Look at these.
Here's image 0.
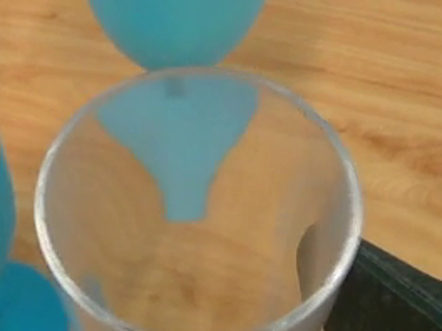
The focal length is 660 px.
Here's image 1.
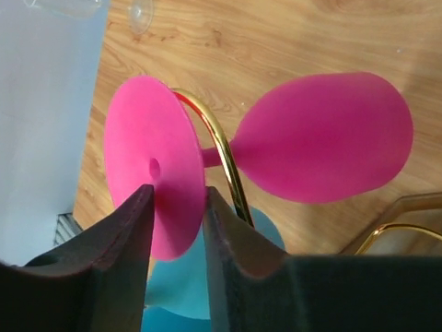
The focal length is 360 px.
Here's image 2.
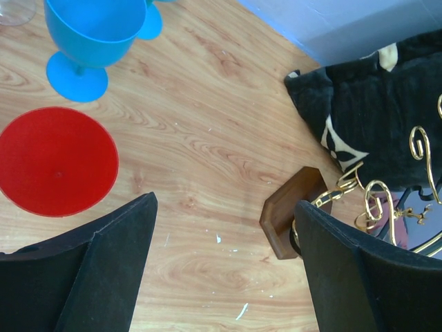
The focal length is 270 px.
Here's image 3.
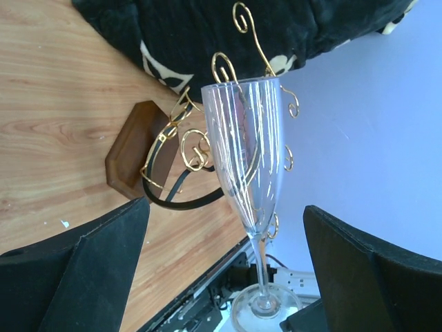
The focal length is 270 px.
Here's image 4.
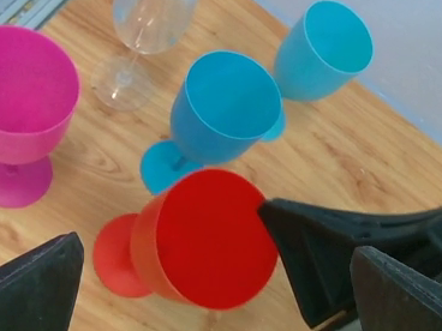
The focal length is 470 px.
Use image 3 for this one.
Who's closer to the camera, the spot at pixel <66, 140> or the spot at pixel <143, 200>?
Going with the spot at pixel <143, 200>.
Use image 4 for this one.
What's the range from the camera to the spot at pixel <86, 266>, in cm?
Roughly 44.4 cm.
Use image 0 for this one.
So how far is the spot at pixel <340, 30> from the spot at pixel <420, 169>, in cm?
approx 10.4 cm
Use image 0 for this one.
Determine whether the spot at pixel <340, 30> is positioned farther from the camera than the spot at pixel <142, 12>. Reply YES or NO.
YES.
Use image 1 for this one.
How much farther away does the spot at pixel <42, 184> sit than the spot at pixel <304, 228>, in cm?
Estimated 35.6 cm.
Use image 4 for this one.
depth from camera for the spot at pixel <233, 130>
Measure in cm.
Roughly 44.8 cm.
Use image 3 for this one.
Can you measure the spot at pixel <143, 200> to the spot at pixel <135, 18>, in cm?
Approximately 46.7 cm.
